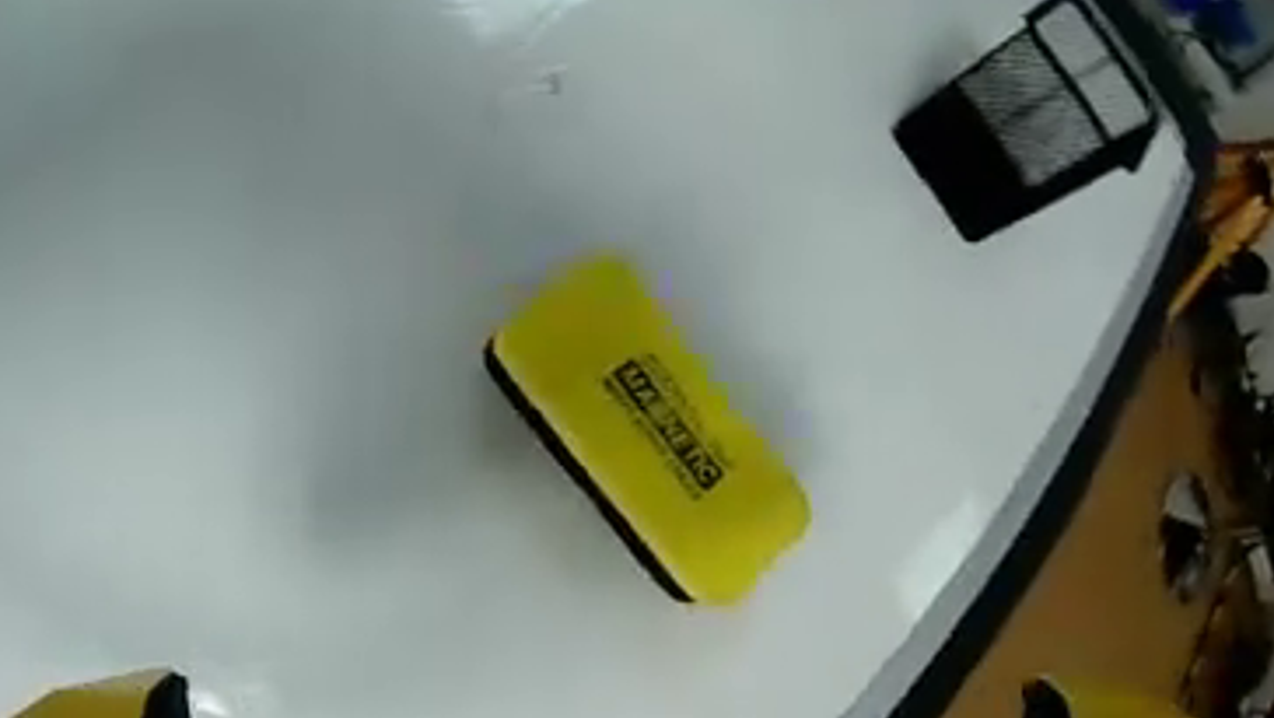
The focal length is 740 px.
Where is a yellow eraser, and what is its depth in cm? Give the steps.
Position in the image: (593, 355)
Edges: (539, 294), (762, 577)
Size in the image = √((762 - 539)² + (577 - 294)²) = 360 px
Physical size ≈ 10.9 cm
Depth = focal length · physical size / size in the image = 740 · 10.9 / 360 = 22.4 cm
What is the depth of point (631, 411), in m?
0.217
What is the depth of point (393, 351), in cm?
22.3
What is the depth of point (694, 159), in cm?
27.8
